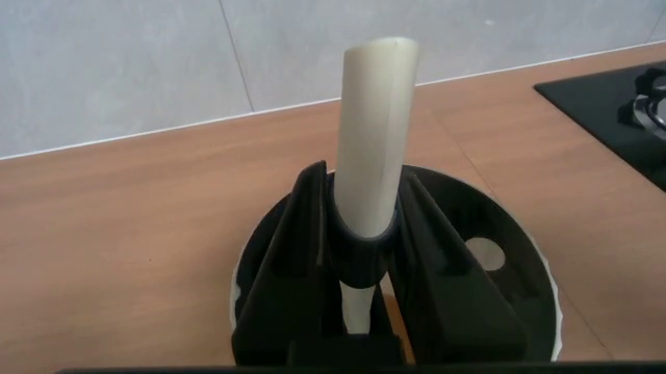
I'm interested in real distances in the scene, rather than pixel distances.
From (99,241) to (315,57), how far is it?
440 mm

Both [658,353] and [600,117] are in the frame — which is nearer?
[658,353]

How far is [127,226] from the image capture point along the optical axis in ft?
1.468

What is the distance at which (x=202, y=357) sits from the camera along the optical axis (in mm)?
326

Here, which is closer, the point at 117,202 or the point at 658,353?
the point at 658,353

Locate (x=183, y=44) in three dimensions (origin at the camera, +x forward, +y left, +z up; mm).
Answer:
(546, 239, 236)

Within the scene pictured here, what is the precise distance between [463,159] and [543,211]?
0.428 feet

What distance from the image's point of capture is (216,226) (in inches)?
17.21

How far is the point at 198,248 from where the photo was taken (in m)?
0.415

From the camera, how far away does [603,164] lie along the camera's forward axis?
1.583ft

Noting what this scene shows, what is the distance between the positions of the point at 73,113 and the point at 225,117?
25.5 centimetres

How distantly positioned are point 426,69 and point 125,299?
0.615 metres

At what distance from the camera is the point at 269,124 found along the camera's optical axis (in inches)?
23.46

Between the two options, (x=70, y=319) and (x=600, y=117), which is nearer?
(x=70, y=319)

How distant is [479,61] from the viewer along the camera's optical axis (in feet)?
2.212

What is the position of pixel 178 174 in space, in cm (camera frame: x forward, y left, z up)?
(51.9, 23.5, 2.4)

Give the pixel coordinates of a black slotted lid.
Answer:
[489, 260]

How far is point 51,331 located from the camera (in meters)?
0.350
